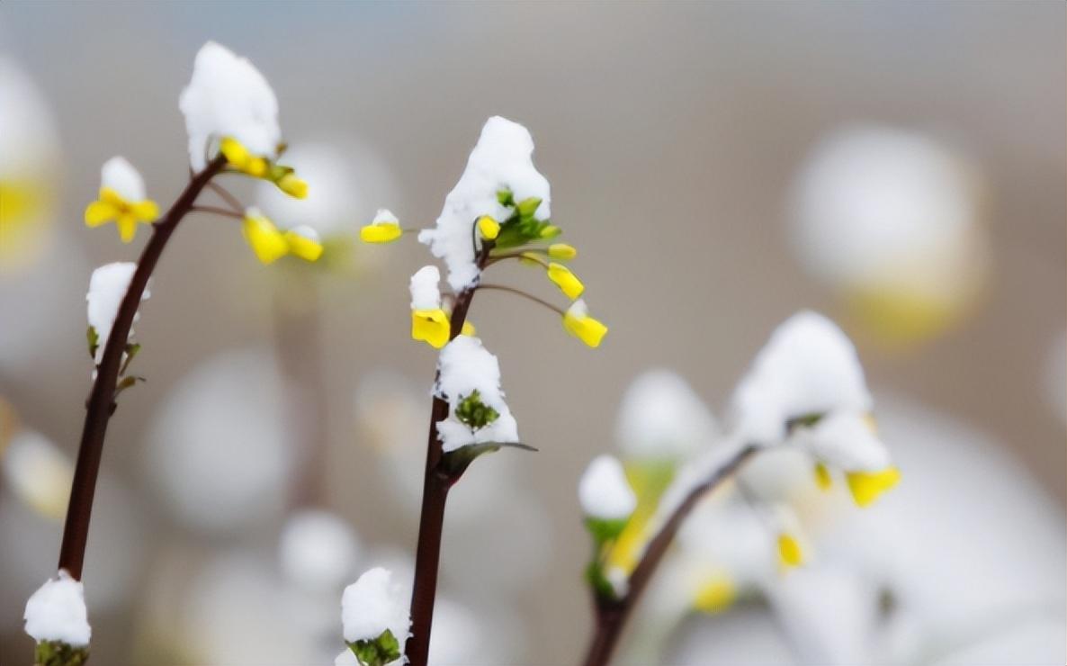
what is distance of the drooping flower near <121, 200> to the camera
approximately 8.3 inches
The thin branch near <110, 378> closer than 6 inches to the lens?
no
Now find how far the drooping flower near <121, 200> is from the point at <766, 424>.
approximately 6.6 inches
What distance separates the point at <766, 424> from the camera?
approximately 11.9 inches
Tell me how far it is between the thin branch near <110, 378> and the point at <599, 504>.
approximately 4.9 inches
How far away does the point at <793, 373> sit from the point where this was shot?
approximately 12.1 inches
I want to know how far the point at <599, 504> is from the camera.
approximately 11.5 inches
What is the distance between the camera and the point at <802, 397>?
approximately 11.8 inches
